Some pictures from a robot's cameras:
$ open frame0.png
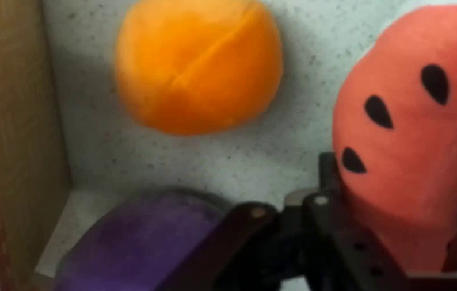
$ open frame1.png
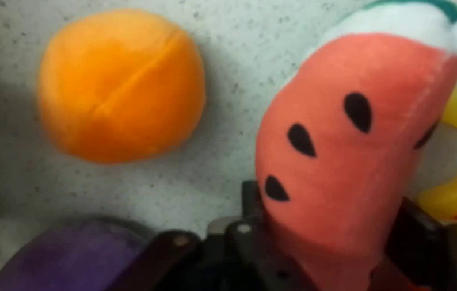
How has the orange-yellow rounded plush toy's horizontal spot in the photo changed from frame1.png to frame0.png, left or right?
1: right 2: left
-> 1
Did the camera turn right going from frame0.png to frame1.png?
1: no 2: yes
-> 2
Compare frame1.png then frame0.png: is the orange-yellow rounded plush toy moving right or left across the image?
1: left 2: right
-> 2
